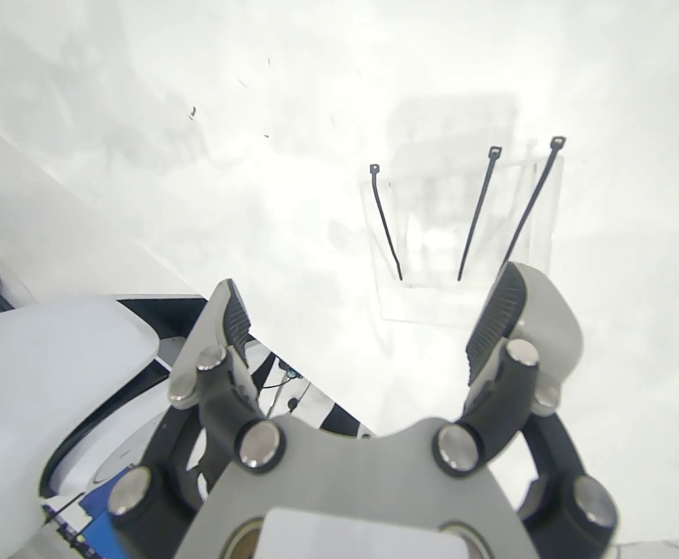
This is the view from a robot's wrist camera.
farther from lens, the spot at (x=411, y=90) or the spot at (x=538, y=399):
The spot at (x=411, y=90)
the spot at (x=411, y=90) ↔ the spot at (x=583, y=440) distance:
280mm
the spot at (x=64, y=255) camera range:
2434mm
